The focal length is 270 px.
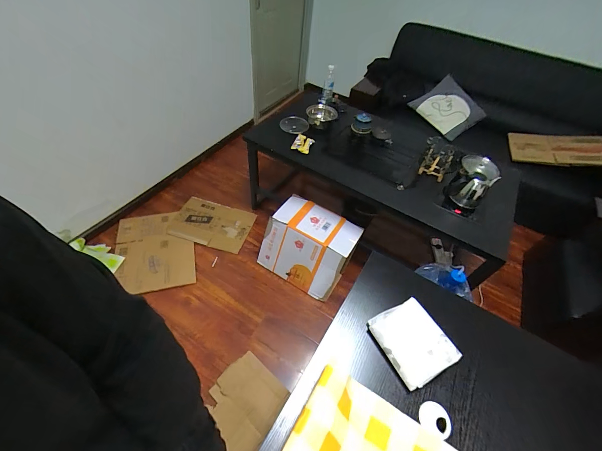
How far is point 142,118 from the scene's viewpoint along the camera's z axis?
3.925ft

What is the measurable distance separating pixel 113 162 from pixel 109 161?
0.092ft

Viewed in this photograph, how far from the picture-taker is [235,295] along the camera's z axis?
132.8 centimetres

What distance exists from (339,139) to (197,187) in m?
0.935

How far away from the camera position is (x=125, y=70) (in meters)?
0.987

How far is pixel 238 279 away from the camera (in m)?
1.384

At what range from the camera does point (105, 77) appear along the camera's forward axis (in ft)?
3.560

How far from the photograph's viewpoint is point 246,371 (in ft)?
3.692

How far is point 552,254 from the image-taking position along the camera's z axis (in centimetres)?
149.2

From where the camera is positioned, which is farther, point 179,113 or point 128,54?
point 179,113

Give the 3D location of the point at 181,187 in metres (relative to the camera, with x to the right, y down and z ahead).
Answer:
(-0.733, -0.235, 1.670)

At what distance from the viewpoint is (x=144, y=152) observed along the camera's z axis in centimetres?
135.2

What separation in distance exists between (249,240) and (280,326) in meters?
0.502

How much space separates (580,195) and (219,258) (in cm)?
196.0

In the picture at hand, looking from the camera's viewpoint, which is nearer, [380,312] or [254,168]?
[380,312]

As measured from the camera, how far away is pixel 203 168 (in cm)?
193.3

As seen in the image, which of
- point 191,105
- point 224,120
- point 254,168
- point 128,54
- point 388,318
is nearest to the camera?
point 388,318

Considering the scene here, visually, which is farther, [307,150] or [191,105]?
[307,150]

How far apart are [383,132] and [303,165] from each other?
0.452 m

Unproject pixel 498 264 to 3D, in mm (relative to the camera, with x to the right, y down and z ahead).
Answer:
(756, 151, 1047)

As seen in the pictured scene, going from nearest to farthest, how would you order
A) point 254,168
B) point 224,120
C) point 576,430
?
point 576,430 < point 224,120 < point 254,168

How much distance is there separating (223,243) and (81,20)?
1.011 meters

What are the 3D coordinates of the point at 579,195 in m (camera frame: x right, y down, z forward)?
(1.499, -0.162, 1.470)
